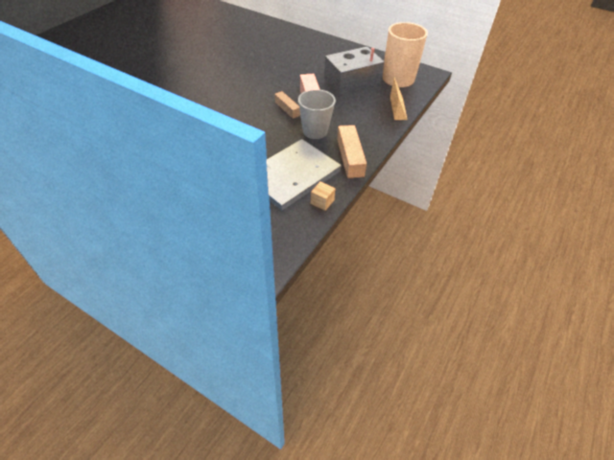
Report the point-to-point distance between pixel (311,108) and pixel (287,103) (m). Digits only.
0.073
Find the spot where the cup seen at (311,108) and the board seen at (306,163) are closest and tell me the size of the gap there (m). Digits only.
0.029
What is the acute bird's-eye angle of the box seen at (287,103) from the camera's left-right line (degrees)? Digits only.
56
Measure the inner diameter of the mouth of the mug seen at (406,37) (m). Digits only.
0.087
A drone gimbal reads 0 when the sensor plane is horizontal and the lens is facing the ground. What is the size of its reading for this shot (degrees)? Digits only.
40
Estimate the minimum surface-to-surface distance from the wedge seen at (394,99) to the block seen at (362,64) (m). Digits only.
0.063
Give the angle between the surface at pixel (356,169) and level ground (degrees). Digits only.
88
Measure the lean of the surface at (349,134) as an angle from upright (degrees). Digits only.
90
